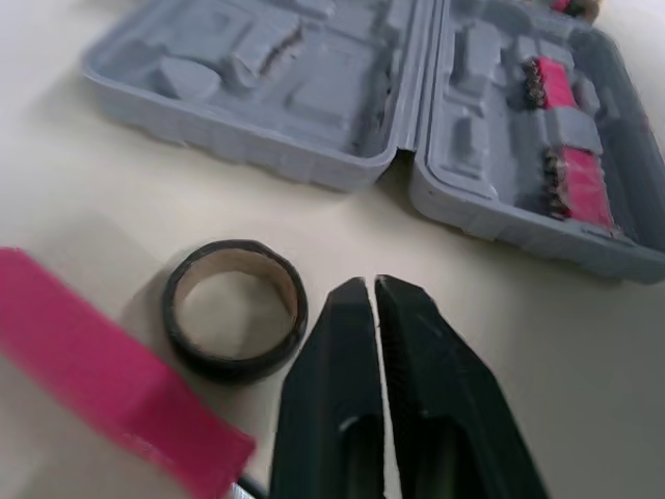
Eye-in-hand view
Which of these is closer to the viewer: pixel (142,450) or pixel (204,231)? Pixel (142,450)
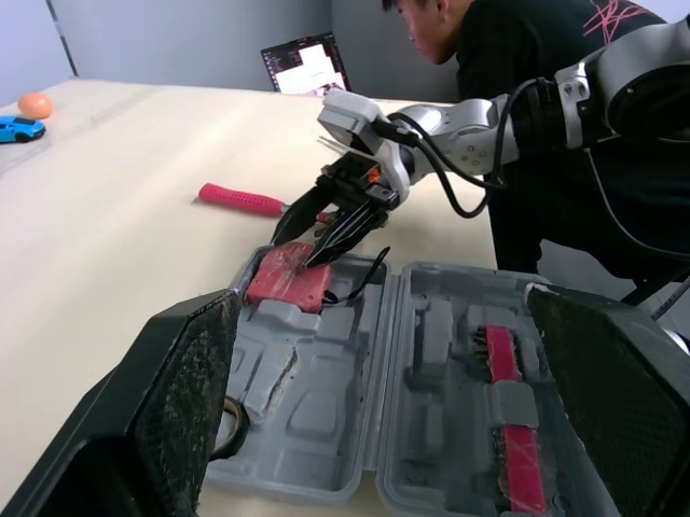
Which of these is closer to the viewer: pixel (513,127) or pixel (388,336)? Pixel (388,336)
